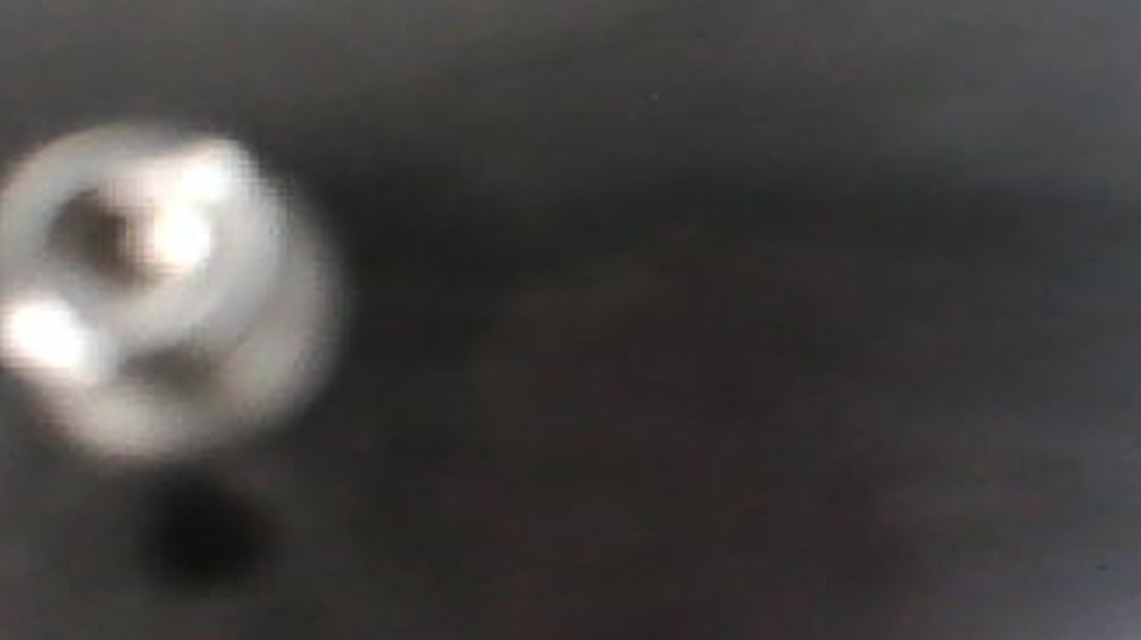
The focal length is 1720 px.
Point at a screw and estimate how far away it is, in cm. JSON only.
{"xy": [159, 285], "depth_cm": 13.6}
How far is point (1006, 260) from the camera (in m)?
0.126
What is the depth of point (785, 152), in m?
0.133
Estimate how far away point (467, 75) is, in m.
0.142
